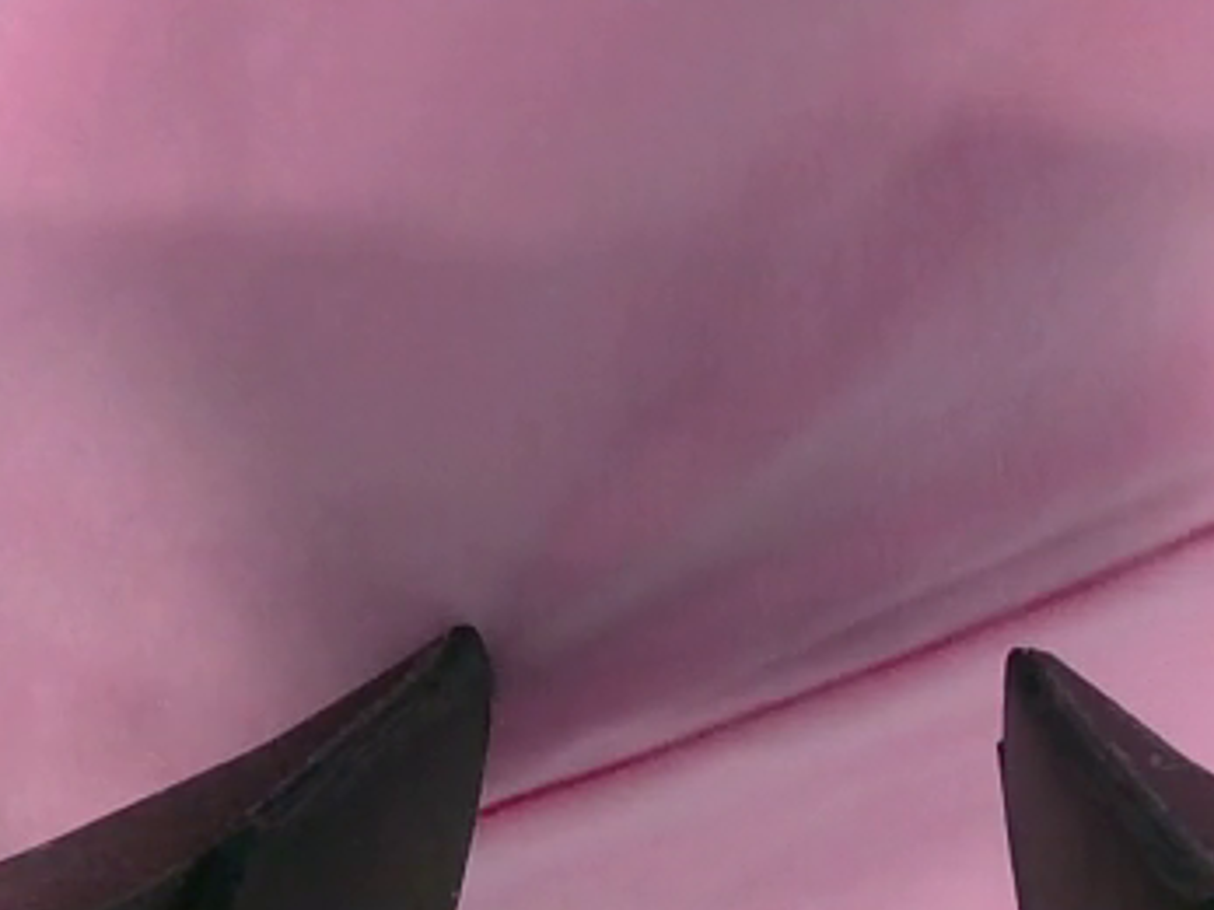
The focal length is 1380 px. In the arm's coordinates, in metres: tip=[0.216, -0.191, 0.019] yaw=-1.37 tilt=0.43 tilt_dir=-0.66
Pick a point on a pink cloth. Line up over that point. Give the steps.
Pink cloth: at (778, 187)
Where the gripper would land: (719, 629)
Offset right in the image ~ 0.006 m
Offset up in the image ~ 0.052 m
Image right, in the arm's axes = (cos(yaw), sin(yaw)) = (cos(-1.37), sin(-1.37)) = (0.199, -0.980)
Image up, in the arm's axes = (-sin(yaw), cos(yaw)) = (0.980, 0.199)
Move = offset right * image right + offset up * image up = 0.006 * (0.199, -0.980) + 0.052 * (0.980, 0.199) = (0.052, 0.004) m
New position = tip + move = (0.216, -0.191) + (0.052, 0.004) = (0.268, -0.187) m
Length of the move = sqrt(0.052**2 + 0.004**2) = 0.052 m
Lined up before moving (within 0.02 m)? 0.052 >= 0.02, so no
